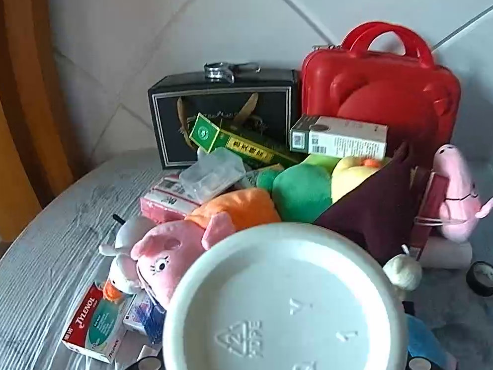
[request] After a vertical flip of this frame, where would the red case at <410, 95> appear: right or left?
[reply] right
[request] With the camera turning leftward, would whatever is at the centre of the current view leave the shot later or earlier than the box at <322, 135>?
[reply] later
